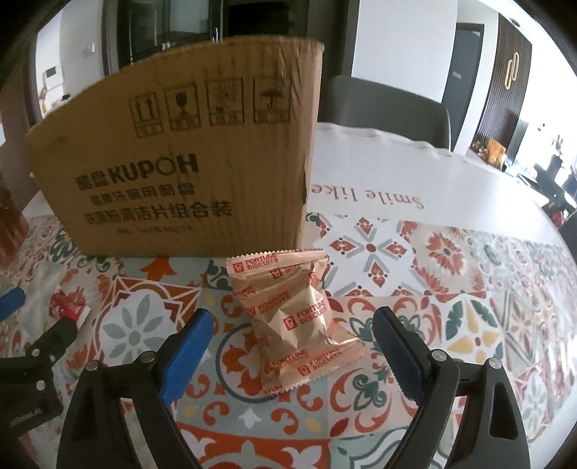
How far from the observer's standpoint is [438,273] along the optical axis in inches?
6.89

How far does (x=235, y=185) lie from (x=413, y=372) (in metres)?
0.13

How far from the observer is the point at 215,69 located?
0.07 metres

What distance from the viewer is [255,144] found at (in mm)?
103

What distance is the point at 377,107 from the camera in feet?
1.40

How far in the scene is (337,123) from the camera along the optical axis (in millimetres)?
436

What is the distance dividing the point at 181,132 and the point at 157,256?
0.12m

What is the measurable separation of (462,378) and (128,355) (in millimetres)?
193

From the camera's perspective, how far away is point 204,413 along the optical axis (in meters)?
0.10

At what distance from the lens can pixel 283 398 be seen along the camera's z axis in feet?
0.36

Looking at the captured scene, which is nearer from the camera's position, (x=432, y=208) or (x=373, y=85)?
(x=432, y=208)

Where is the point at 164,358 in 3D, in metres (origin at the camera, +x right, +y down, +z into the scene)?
(-0.049, 0.042, 0.067)

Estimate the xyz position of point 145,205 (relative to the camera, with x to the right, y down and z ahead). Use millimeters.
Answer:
(-100, -29, 126)

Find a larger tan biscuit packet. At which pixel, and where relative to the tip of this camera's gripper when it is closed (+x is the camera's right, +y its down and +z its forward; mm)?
(292,309), offset (-1, -4, -12)

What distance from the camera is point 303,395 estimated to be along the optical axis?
112 mm

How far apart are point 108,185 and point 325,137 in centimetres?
34.7

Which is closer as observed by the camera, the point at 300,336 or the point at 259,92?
the point at 259,92

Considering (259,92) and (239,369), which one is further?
(239,369)
